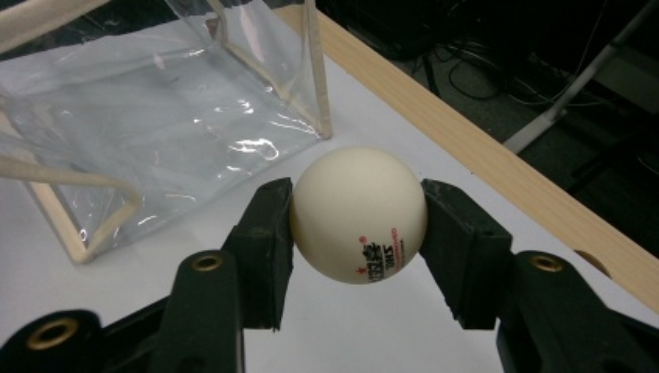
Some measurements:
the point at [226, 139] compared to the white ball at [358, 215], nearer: the white ball at [358, 215]
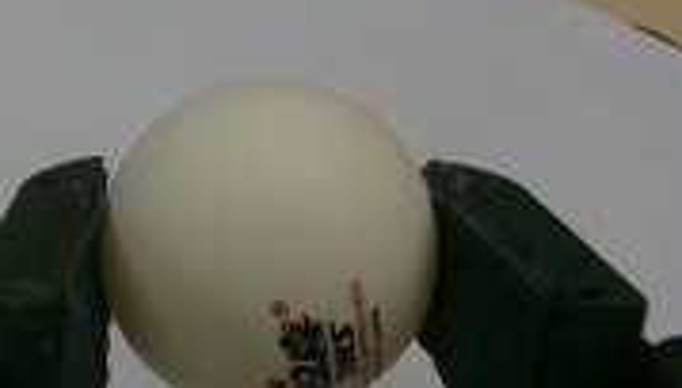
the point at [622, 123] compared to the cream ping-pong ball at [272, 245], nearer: the cream ping-pong ball at [272, 245]
